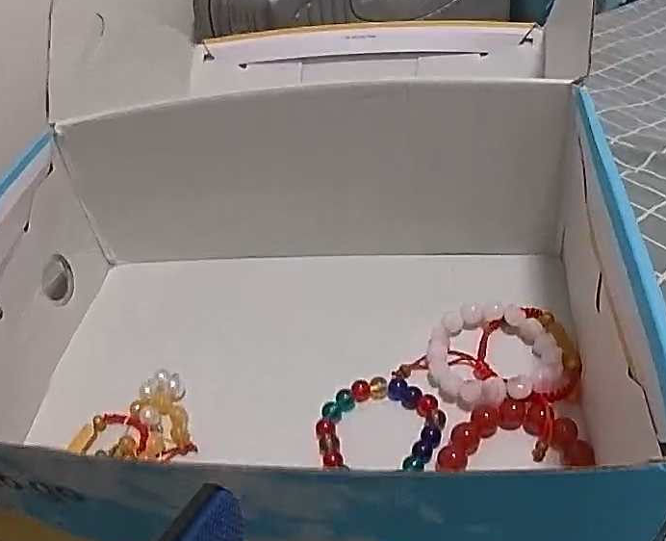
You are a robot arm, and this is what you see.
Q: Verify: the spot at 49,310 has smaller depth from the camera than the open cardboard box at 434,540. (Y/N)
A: N.
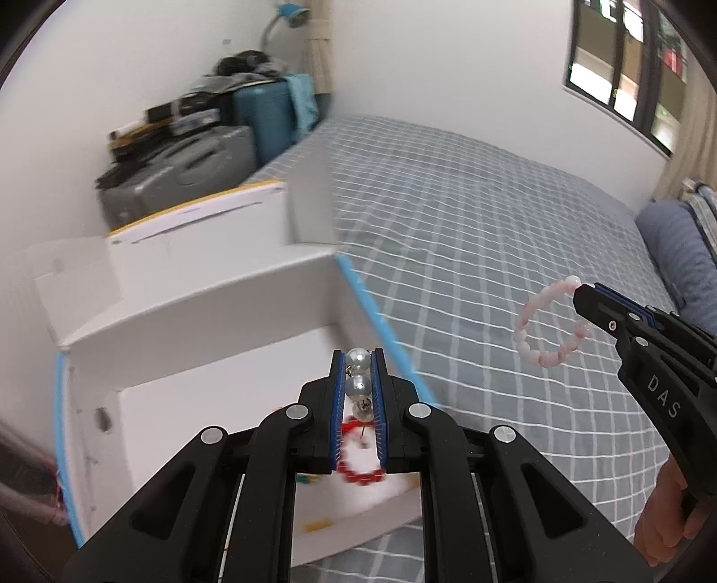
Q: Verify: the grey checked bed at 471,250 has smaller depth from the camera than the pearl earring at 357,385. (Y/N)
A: N.
